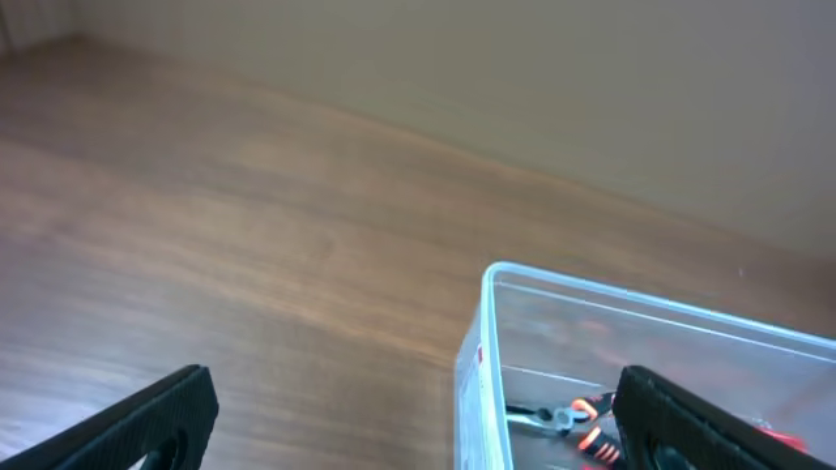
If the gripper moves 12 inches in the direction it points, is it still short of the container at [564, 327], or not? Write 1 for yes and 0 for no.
0

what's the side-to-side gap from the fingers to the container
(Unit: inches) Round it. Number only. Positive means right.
4

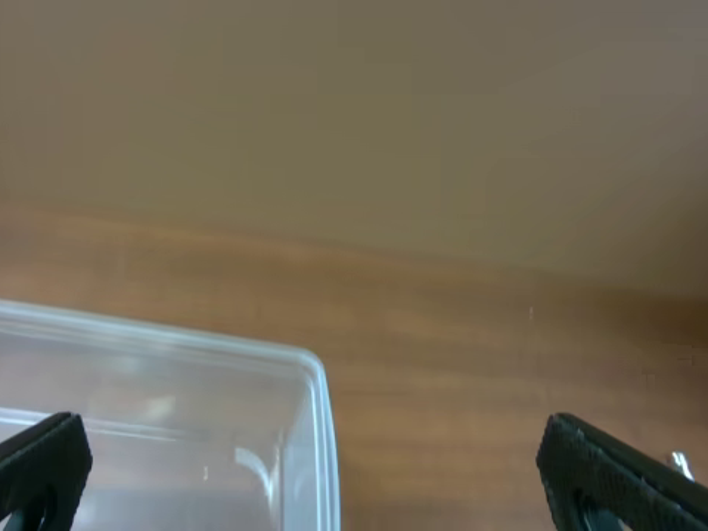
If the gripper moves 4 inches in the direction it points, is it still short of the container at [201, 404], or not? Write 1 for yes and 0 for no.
1

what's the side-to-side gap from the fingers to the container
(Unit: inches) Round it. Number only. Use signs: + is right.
-4

